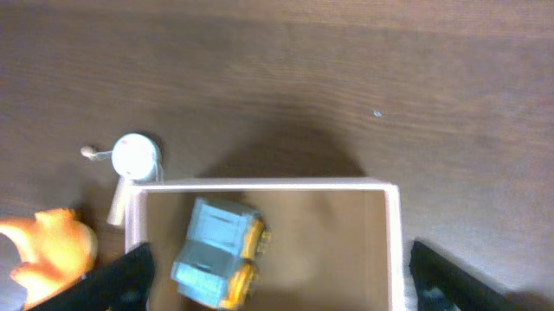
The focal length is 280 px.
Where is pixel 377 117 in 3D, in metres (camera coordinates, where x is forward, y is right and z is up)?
(0.275, 0.101, 0.037)

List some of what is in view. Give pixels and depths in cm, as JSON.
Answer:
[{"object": "truck", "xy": [216, 250], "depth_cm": 23.0}, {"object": "container", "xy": [347, 229], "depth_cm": 27.4}]

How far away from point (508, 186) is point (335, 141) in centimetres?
16.0

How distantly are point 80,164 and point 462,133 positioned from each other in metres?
0.41

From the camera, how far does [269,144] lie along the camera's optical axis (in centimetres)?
29.3

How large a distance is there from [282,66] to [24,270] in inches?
12.47

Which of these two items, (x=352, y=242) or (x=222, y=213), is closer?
(x=222, y=213)

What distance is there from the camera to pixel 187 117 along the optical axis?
12.22 inches

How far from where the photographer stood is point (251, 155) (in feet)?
0.97

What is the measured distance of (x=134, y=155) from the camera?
30.9 cm

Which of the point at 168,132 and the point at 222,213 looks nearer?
the point at 222,213

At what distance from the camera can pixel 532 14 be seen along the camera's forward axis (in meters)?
0.26

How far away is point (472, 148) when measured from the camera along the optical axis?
10.18 inches

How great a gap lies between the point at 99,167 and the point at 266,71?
22.3cm

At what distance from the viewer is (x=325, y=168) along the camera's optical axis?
282mm

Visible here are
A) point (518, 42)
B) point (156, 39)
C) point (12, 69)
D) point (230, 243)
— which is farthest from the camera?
point (12, 69)

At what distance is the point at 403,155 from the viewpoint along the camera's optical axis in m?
0.27

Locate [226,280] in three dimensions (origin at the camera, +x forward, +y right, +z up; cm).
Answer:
(22.0, -3.8, -9.9)
